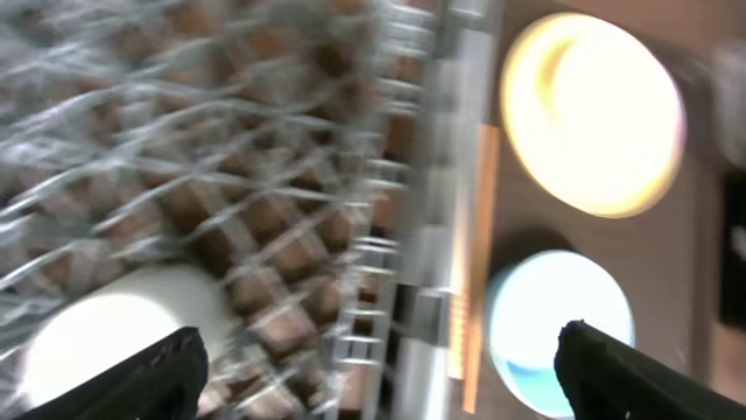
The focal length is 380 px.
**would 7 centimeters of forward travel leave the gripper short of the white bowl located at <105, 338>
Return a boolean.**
False

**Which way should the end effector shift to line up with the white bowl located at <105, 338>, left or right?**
Left, I think.

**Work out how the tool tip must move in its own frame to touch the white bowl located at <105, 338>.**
Shift 11.4 centimeters to the left, 4.6 centimeters down and 4.7 centimeters forward.

